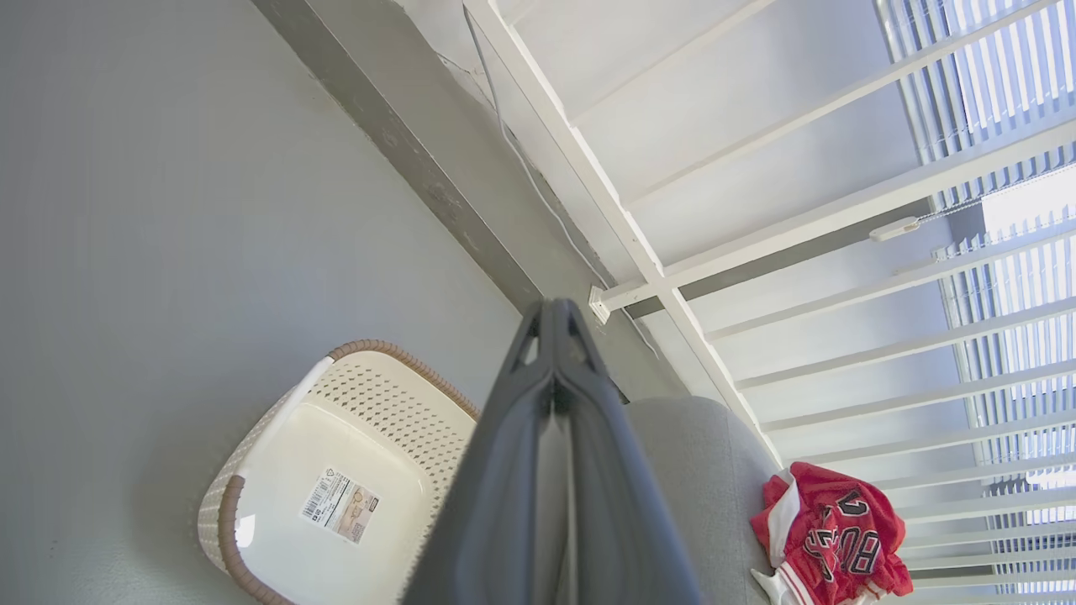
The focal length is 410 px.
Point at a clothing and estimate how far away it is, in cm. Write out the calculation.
Position in the image: (827, 526)
Edges: (756, 533), (904, 533)
Span in pixels = 904 − 756 = 148 px
Real span ≈ 17.7 cm
Depth = focal length × real span / span in pixels = 410 × 17.7 / 148 = 49.0 cm
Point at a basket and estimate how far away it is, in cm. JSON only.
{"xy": [323, 498], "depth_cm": 45.0}
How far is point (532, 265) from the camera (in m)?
0.843
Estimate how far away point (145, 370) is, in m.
0.366
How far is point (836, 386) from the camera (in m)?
1.105
